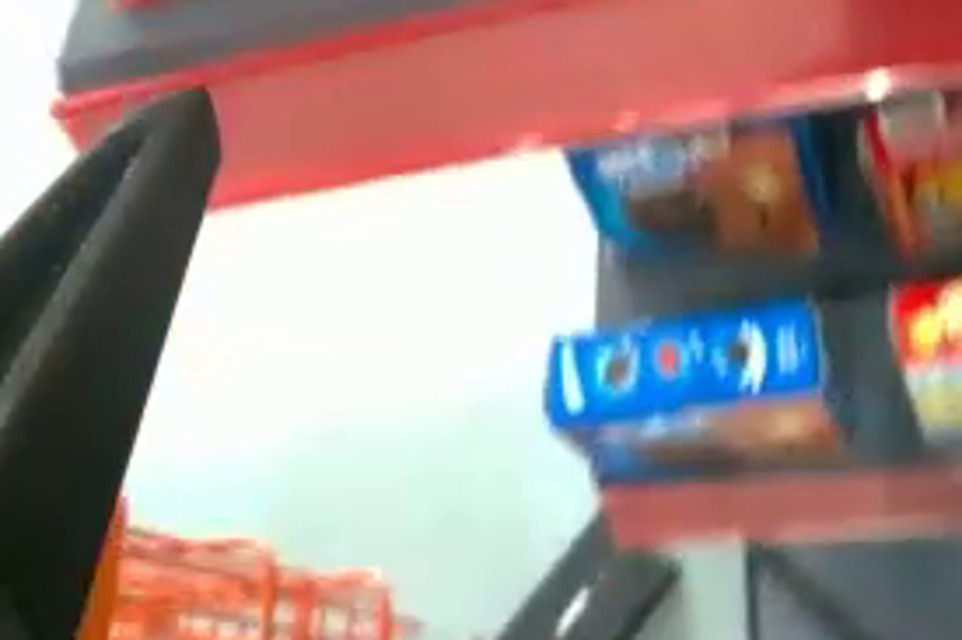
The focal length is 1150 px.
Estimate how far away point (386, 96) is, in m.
0.295
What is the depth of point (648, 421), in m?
0.569
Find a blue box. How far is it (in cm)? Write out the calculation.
Position in the image: (683, 396)
Opposite edges: (547, 413), (825, 379)
Size in pixels = √((825 - 547)² + (413 - 379)²) = 280 px
Actual size ≈ 14.2 cm
Depth = focal length × actual size / size in pixels = 1150 × 14.2 / 280 = 58.3 cm
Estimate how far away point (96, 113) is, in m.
0.319
